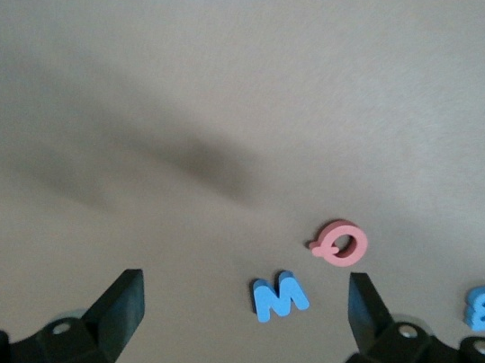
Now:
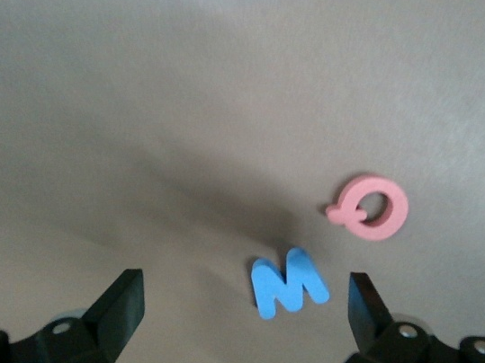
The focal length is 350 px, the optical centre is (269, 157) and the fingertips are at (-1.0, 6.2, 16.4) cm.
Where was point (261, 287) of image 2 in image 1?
[260, 299]
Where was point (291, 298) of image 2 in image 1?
[282, 307]
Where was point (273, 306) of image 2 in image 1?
[268, 313]
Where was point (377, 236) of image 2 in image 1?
[345, 264]
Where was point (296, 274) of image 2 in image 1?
[286, 289]
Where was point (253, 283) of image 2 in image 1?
[254, 296]
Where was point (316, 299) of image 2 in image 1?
[300, 307]
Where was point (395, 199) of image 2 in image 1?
[359, 239]
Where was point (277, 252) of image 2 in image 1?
[271, 275]
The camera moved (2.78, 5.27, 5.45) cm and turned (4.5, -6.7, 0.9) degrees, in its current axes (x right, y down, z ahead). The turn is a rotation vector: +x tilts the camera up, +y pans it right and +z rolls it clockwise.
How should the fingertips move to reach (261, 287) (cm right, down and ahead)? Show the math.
Match in image 1: (260, 299)
Lens distortion: small
Without the rotation = (260, 299) rotated by (-4.5, 6.7, -0.9) degrees = (304, 333)
Shift in y = 333 - 287 = 46 px
Pixels from centre = 333 - 157 = 176 px
Depth = (focal length * move down - pixels from centre * move ahead) / shift = (350 * 5.27 - 176 * 5.45) / 46 = (1844.5 - 959.2) / 46 = 885.3 / 46 = 19.2 cm
Right of the camera = (x - centre x) * depth / focal length = (261 - 269) * 19.2 / 350 = -0.4 cm
Down from the camera = (y - centre y) * depth / focal length = (287 - 157) * 19.2 / 350 = 7.1 cm
Offset = (right, down, depth) - fingertips = (-0.4, 7.1, 19.2) - (-1.0, 6.2, 16.4) = (0.6, 0.9, 2.8) cm
Between the fingers? no
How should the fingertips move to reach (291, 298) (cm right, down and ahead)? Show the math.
Match in image 1: (282, 307)
Lens distortion: small
Without the rotation = (282, 307) rotated by (-4.5, 6.7, -0.9) degrees = (327, 342)
Shift in y = 342 - 298 = 44 px
Pixels from centre = 342 - 157 = 185 px
Depth = (focal length * move down - pixels from centre * move ahead) / shift = (350 * 5.27 - 185 * 5.45) / 44 = (1844.5 - 1008.25) / 44 = 836.25 / 44 = 19.0 cm
Right of the camera = (x - centre x) * depth / focal length = (291 - 269) * 19.0 / 350 = 1.2 cm
Down from the camera = (y - centre y) * depth / focal length = (298 - 157) * 19.0 / 350 = 7.7 cm
Offset = (right, down, depth) - fingertips = (1.2, 7.7, 19.0) - (-1.0, 6.2, 16.4) = (2.2, 1.5, 2.6) cm
Between the fingers? no
